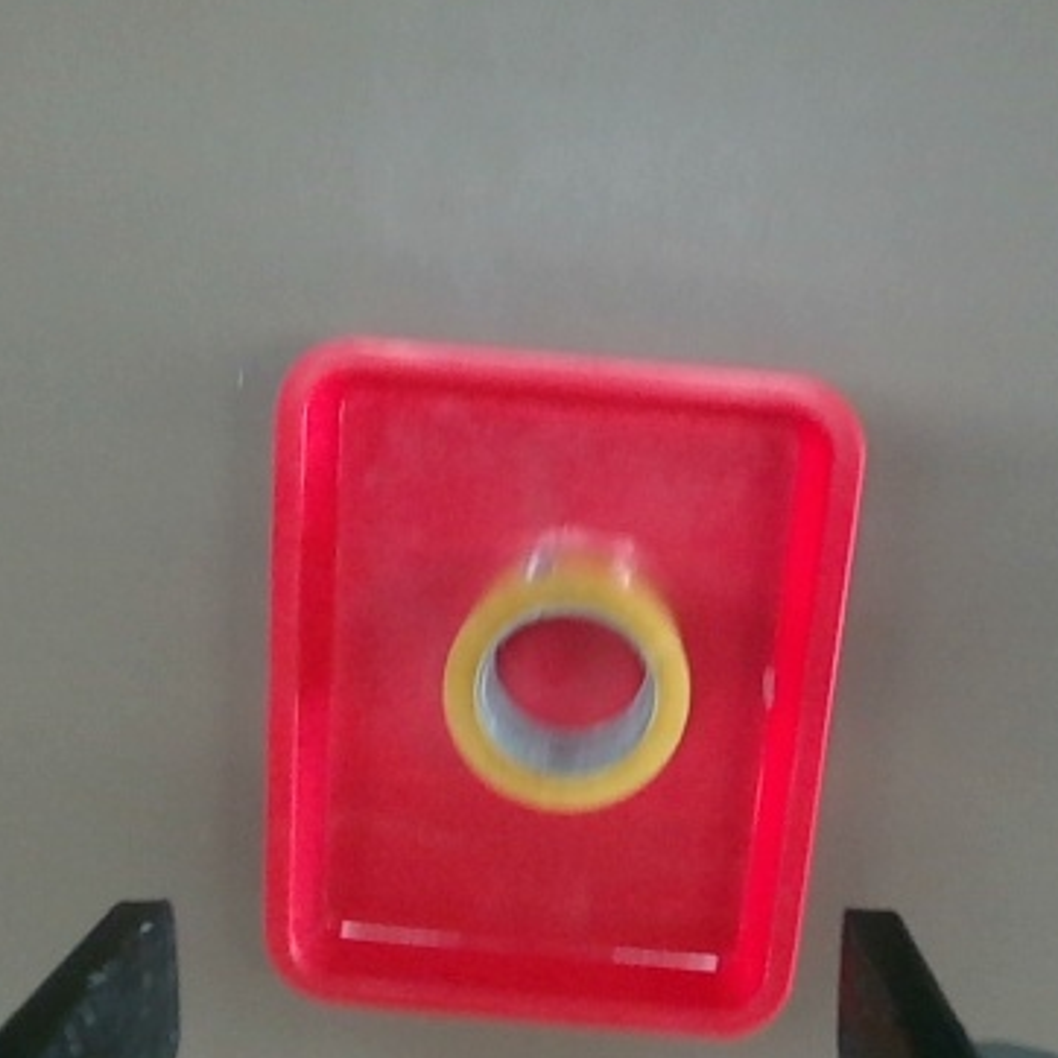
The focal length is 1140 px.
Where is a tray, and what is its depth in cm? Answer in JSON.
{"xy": [352, 784], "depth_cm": 57.1}
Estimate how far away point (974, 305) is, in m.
0.517
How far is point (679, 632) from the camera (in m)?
0.551
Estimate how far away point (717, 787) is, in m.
0.566
